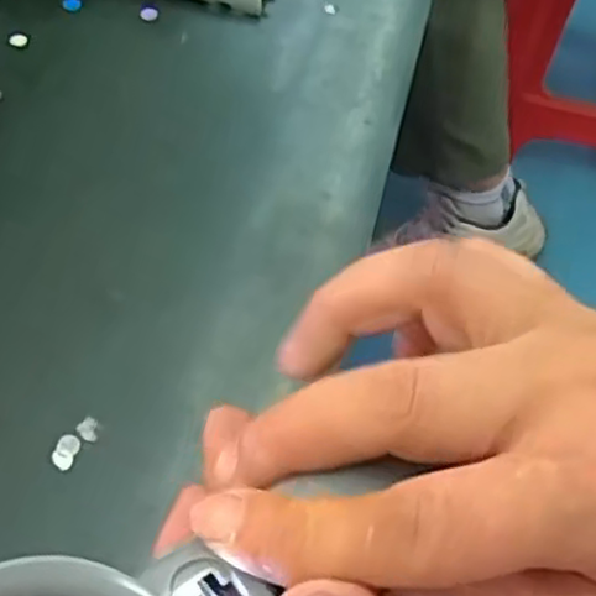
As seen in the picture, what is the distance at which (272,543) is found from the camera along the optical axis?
17.5 cm

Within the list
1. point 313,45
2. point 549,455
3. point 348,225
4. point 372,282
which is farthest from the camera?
point 313,45

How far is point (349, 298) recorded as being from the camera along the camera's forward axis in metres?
0.208

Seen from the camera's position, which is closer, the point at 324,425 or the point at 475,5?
the point at 324,425

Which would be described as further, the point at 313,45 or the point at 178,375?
the point at 313,45

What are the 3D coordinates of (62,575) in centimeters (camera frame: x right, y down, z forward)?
(-4.4, 5.1, 16.4)

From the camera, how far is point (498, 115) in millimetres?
1081

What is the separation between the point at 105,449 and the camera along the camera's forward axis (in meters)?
0.291

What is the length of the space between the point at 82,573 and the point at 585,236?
1348 millimetres

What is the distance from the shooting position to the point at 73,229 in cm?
33.3

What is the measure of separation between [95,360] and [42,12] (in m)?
0.203

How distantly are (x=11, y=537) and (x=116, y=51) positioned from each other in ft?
0.751

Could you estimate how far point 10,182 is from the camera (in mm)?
348

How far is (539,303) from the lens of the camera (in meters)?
0.208

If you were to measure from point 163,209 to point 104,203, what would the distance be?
2.4cm

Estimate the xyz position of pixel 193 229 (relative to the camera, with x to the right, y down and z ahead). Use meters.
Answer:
(-0.042, -0.027, 0.338)

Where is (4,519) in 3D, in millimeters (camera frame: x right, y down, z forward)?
(-92, 69, 277)

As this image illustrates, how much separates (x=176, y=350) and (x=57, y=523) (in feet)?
0.228

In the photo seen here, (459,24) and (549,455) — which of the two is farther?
(459,24)

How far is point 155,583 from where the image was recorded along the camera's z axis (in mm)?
180

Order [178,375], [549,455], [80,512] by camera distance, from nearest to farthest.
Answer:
[549,455] → [80,512] → [178,375]

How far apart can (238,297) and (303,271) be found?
28 millimetres

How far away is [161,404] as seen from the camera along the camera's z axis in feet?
0.985
